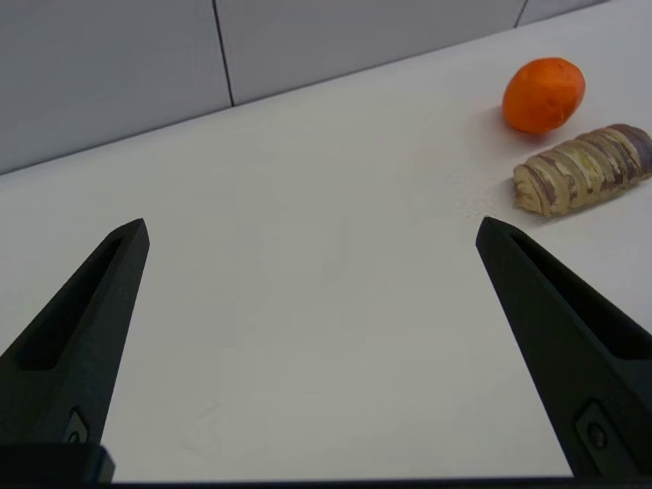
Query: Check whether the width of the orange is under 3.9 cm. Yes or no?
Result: No
